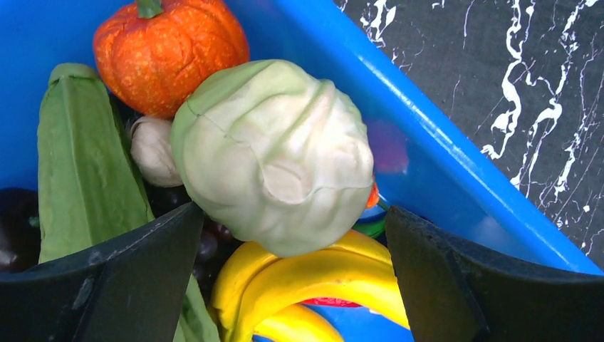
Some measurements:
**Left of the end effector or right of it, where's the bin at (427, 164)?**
Right.

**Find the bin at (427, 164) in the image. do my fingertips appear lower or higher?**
Lower.

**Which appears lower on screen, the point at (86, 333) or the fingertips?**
The point at (86, 333).

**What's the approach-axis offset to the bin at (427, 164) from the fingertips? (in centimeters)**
2.4 cm.

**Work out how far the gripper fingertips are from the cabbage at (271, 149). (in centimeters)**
4.6 cm.

